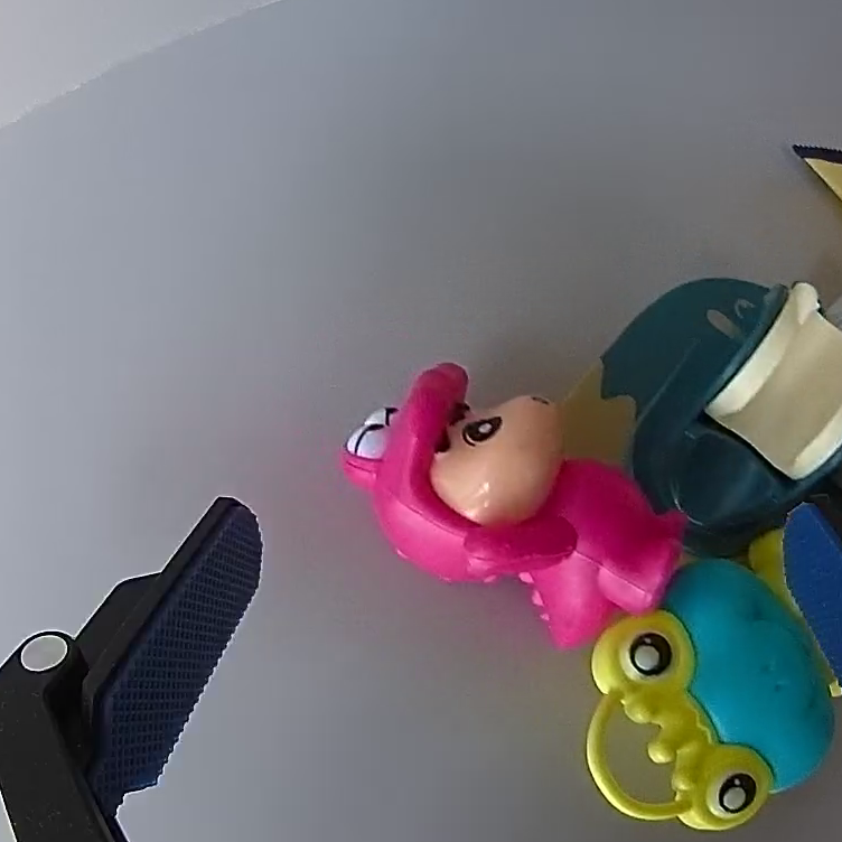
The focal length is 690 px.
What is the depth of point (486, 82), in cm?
22.6
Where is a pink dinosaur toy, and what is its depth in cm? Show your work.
Position in the image: (476, 494)
Opposite edges: (370, 419), (664, 587)
Size in the image = √((664 - 370)² + (587 - 419)²) = 339 px
True size ≈ 6.3 cm
Depth = focal length × true size / size in the image = 690 × 6.3 / 339 = 12.8 cm
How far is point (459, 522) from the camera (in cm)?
11.7
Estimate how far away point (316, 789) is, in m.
0.11
